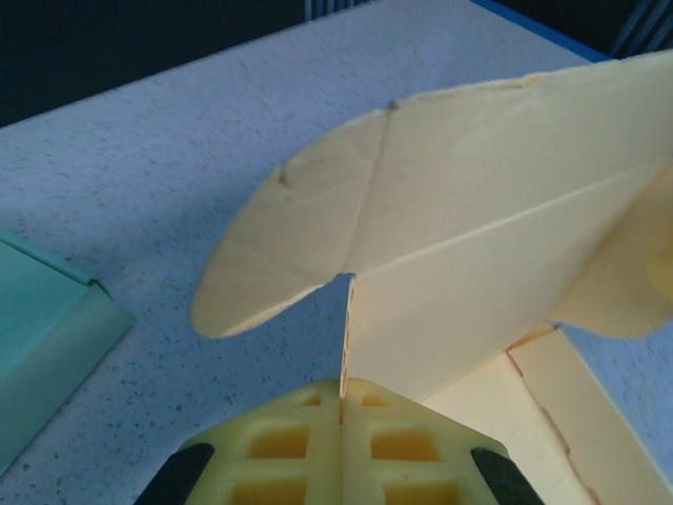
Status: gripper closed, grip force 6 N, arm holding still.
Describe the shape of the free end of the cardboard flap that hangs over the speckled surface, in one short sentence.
The end of the flap is rounded, like a tongue.
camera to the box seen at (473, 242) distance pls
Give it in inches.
4.2in
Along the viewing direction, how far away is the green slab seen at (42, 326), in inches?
8.2in
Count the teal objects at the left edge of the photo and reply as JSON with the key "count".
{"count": 1}
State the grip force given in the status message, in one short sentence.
The grip force is 6 N.
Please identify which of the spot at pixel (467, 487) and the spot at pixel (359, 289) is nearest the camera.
The spot at pixel (467, 487)
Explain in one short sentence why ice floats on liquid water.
Ice floats because it is less dense than liquid water.
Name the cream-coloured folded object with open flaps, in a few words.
an open cardboard box
